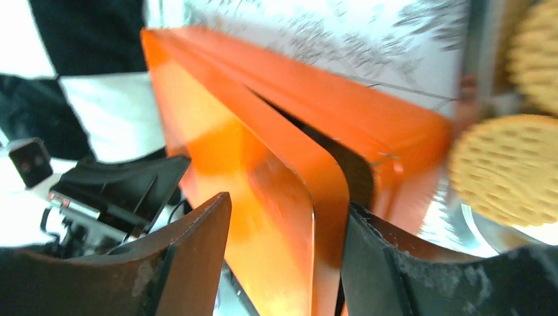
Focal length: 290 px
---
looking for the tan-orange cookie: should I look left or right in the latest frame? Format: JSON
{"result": "right"}
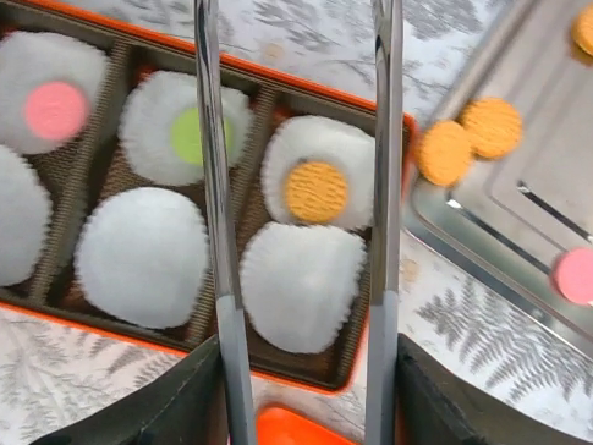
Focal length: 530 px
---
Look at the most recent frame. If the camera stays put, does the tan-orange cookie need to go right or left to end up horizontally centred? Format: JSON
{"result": "left"}
